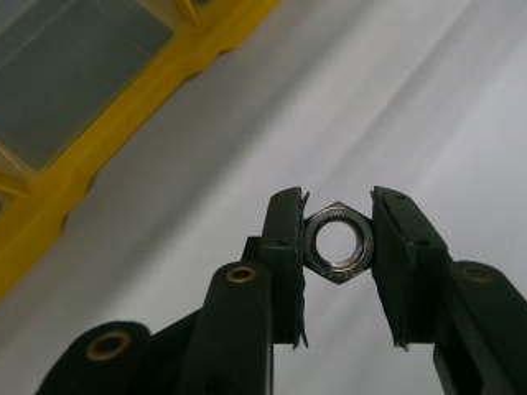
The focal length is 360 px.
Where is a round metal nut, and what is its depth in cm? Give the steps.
Pixel: (341, 270)
Edges: (318, 274), (355, 213)
Size in pixels = √((355 - 318)² + (274 - 213)²) = 71 px
Physical size ≈ 1.9 cm
Depth = focal length · physical size / size in pixels = 360 · 1.9 / 71 = 9.6 cm
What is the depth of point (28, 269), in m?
0.183
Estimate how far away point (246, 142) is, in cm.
19.8
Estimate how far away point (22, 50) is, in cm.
13.7
